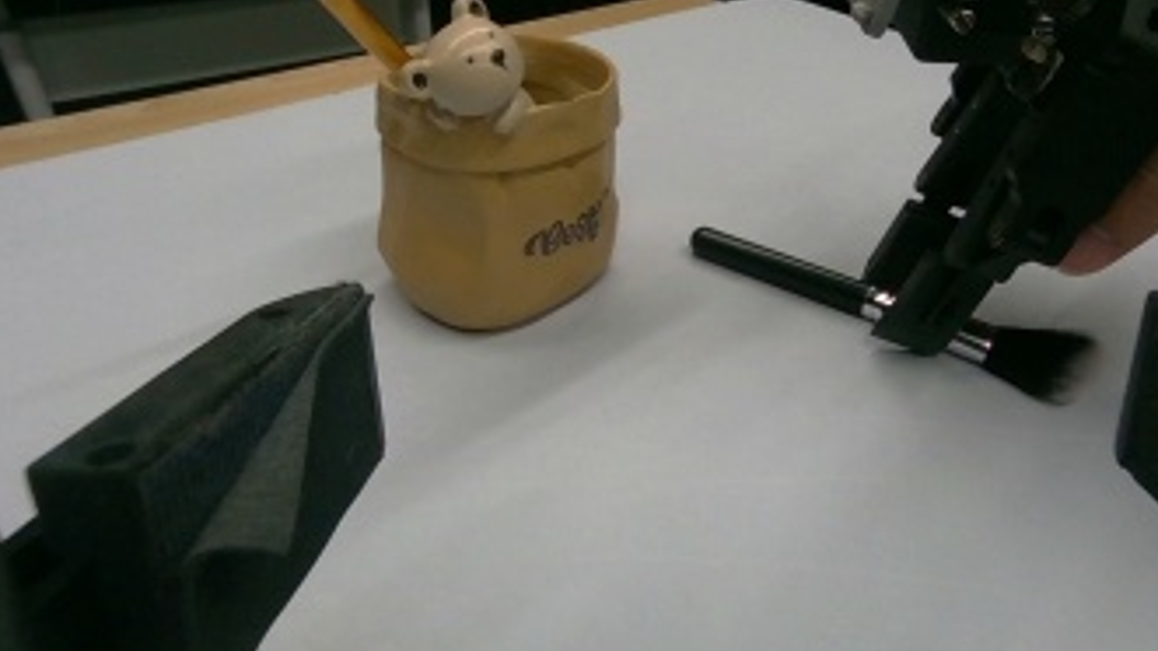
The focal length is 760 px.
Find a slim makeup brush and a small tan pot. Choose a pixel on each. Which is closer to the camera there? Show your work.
Slim makeup brush: at (883, 295), depth ≈ 27.7 cm
Small tan pot: at (495, 187), depth ≈ 23.0 cm
Compare the depths: 23.0 < 27.7
Answer: small tan pot
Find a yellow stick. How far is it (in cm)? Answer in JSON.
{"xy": [351, 12], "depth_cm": 18.6}
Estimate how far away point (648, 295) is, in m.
0.29
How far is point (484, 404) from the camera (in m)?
0.23
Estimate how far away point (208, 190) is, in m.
0.32
